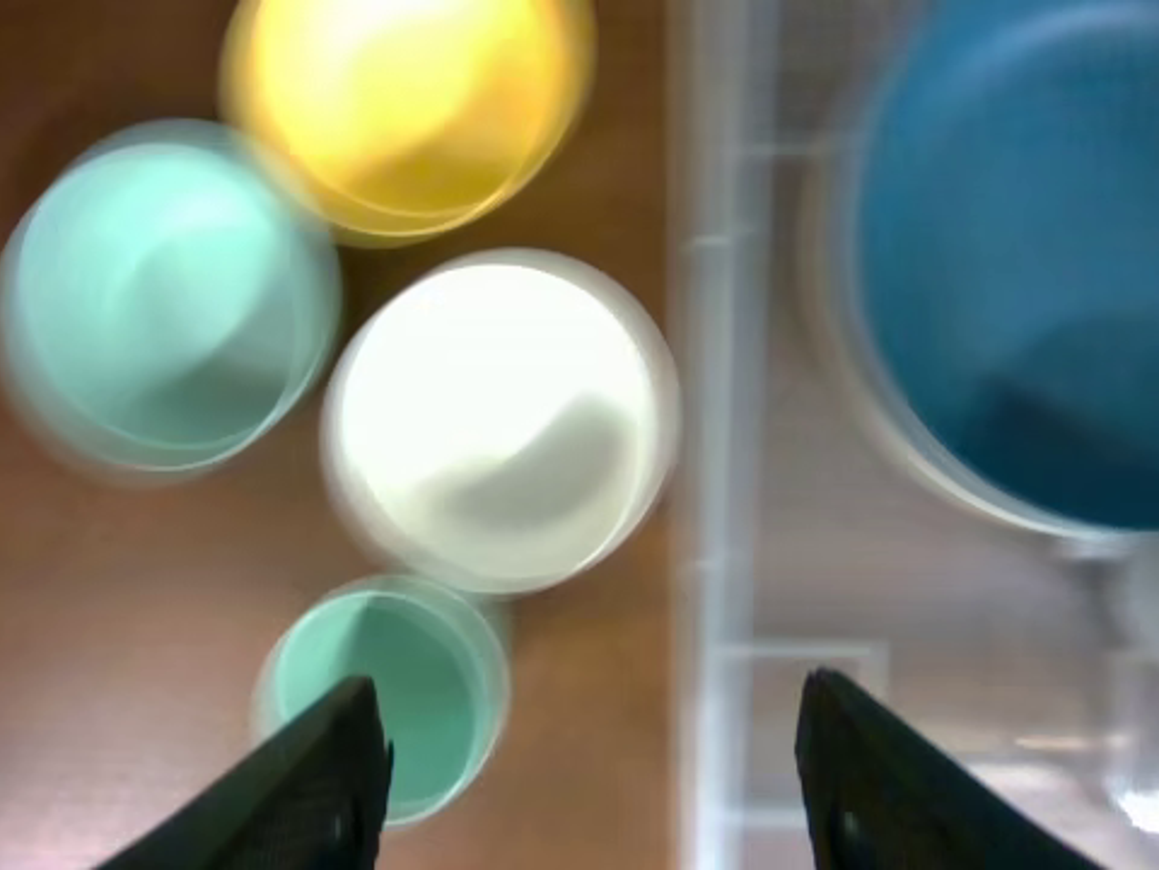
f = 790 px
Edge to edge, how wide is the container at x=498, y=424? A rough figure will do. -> 14 cm
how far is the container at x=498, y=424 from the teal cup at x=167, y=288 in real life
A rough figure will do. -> 15 cm
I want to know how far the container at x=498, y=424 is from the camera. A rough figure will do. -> 33 cm
